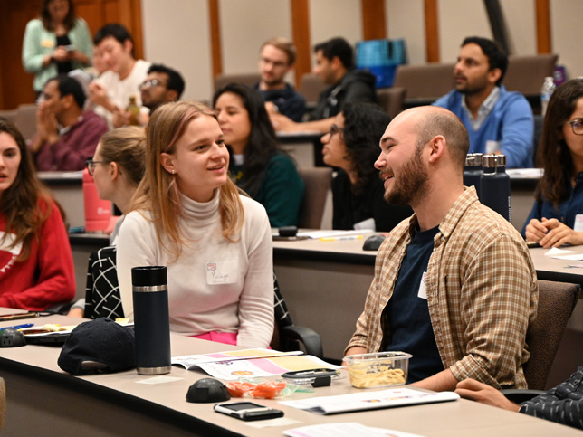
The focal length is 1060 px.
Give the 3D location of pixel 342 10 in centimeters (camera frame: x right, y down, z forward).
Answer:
(45, -182, 920)

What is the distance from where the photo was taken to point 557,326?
7.88 ft

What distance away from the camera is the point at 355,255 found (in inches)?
145

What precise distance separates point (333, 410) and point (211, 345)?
754 mm

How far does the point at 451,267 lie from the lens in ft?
8.04

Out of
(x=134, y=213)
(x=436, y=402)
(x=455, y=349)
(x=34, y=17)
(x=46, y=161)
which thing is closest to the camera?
(x=436, y=402)

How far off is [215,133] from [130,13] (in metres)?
7.40

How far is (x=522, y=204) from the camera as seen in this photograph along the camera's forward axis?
4821 millimetres

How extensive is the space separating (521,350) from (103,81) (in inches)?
231

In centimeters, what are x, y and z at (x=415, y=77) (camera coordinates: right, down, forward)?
(96, -109, 813)

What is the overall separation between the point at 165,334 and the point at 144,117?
14.7ft

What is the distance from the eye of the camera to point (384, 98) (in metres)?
7.33

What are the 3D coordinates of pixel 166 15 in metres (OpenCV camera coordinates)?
(-1.16, -1.88, 9.78)

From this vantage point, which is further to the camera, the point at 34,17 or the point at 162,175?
the point at 34,17

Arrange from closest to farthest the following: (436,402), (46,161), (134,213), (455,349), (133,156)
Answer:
(436,402)
(455,349)
(134,213)
(133,156)
(46,161)

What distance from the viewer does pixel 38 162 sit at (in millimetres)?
6935

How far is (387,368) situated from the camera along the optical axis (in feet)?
7.04

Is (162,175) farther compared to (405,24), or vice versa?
(405,24)

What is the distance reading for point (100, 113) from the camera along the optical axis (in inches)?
293

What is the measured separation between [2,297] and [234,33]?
20.3ft

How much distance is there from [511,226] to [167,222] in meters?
0.97

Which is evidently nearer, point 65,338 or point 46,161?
point 65,338

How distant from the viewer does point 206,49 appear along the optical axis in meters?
9.68
